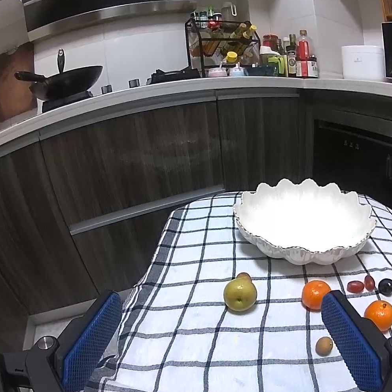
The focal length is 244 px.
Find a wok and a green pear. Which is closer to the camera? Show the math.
Wok: at (66, 82), depth ≈ 63.8 cm
Green pear: at (240, 294), depth ≈ 32.2 cm
Compare the depths: 32.2 < 63.8
Closer: green pear
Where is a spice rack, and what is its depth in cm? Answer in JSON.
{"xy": [222, 40], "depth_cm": 94.8}
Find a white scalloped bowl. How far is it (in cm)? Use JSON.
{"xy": [303, 226], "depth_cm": 51.0}
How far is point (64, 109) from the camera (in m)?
0.541
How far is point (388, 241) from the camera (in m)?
0.424
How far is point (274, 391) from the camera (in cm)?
22.1
